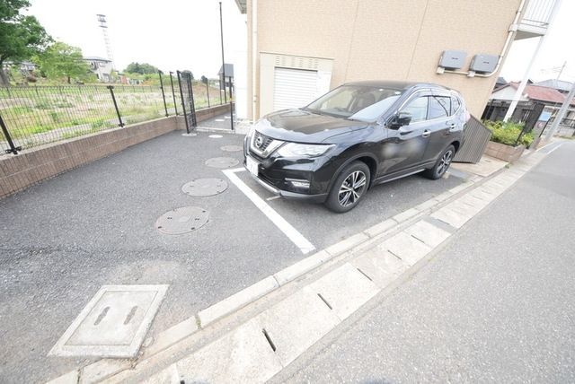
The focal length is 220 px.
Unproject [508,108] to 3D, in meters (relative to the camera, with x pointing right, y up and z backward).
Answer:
(9.81, 3.72, -9.95)

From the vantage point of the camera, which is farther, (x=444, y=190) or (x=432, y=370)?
(x=444, y=190)

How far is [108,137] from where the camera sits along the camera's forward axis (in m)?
4.64

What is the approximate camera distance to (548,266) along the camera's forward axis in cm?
261

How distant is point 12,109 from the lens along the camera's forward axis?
3.14 m

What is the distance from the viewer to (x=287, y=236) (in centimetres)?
266

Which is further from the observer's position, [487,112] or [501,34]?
[487,112]

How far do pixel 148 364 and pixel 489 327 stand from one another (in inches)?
100

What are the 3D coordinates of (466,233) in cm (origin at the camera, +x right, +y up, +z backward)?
(245, -57, -307)

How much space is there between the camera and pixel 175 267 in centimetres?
212

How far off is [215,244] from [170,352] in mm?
1068

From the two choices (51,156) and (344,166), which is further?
(51,156)

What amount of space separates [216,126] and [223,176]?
450 centimetres

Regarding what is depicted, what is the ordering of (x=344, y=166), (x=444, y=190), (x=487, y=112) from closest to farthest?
(x=344, y=166), (x=444, y=190), (x=487, y=112)

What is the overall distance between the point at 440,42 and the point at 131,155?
9.96 metres

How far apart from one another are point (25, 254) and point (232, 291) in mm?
2060

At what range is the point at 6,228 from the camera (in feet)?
8.02

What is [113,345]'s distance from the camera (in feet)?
4.88

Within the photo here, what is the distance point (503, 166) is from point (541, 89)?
31.2 m

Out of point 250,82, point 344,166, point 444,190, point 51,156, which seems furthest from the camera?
point 250,82

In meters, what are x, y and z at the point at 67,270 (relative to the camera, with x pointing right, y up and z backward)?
(-1.97, -0.71, -2.02)

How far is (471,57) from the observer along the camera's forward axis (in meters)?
7.97

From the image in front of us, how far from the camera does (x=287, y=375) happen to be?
1418 mm
